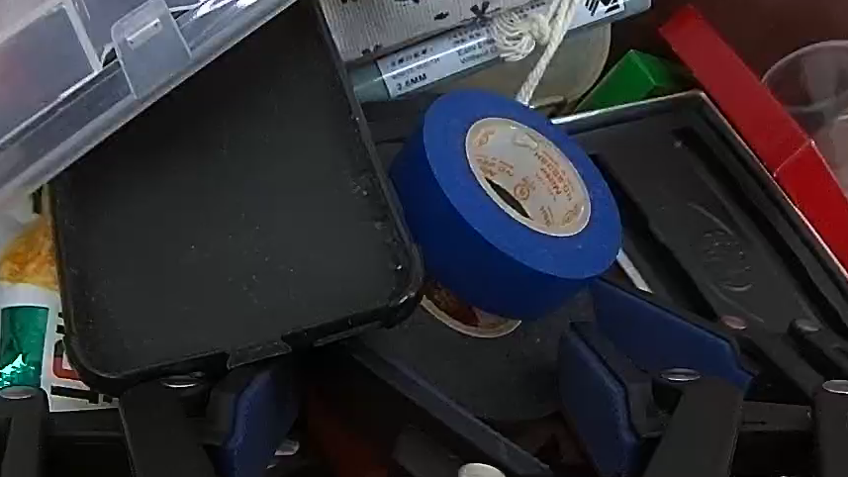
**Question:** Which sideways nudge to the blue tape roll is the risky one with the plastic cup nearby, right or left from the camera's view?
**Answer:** right

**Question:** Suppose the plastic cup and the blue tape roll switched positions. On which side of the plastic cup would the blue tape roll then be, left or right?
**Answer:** right

